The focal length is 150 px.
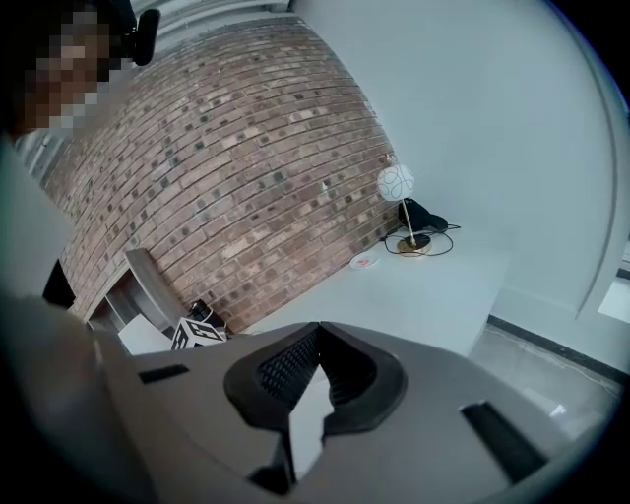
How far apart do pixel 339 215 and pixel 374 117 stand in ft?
2.165

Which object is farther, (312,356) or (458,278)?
(458,278)

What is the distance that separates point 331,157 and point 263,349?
0.764m

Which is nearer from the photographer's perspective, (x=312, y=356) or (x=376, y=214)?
(x=312, y=356)

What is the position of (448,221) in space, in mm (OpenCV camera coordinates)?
(718, -152, 677)

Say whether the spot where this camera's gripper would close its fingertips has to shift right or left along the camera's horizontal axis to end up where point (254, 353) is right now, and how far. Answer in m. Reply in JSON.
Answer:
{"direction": "left", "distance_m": 0.024}

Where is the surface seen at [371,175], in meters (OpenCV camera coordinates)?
(0.280, -0.397, 0.737)

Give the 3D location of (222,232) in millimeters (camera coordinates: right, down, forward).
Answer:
(-395, -67, 547)

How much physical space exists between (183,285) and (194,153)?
569 millimetres

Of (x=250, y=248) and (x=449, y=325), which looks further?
(x=250, y=248)

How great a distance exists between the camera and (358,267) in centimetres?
67.2

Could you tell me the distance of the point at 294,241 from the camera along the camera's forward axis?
65.5 cm

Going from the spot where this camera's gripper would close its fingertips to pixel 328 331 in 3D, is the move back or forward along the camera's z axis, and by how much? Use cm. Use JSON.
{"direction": "back", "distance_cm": 1.7}

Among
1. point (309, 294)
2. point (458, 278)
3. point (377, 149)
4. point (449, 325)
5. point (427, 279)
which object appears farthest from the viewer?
point (377, 149)

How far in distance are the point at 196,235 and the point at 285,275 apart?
16.57 inches

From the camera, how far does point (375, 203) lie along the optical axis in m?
0.769

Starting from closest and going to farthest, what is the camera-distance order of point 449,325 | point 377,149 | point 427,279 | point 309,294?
1. point 449,325
2. point 427,279
3. point 309,294
4. point 377,149

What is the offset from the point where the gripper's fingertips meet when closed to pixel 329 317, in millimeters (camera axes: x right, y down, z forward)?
(40, 183, 383)

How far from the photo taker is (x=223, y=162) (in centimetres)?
50.0

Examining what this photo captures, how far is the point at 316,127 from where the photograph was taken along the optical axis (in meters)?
0.598

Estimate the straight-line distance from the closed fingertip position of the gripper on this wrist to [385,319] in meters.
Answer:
0.365

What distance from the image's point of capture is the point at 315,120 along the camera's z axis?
1.934ft

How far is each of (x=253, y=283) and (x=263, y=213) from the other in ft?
1.007

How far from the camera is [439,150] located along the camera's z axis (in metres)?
0.534

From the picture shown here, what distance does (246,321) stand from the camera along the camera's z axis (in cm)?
63.2

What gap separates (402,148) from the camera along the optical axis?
0.703 m

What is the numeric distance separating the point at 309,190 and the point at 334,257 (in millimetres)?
338
